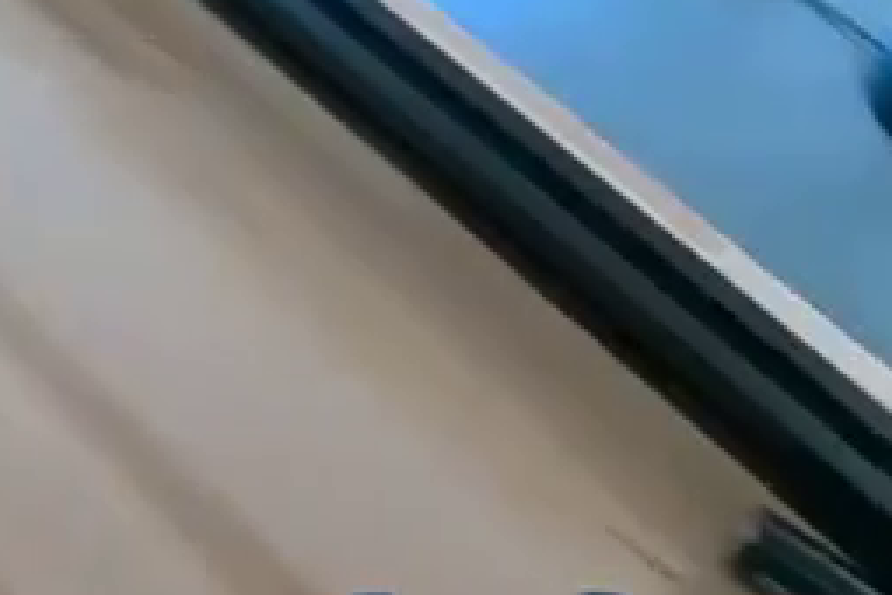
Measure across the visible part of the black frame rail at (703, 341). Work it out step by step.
True size ≈ 2.4 cm
Endpoints: (664, 390), (739, 297)
Apparent size = sqrt((739 - 664)^2 + (390 - 297)^2) = 119 px
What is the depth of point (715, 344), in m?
0.232
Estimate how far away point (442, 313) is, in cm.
25.2
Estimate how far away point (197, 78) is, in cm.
27.7
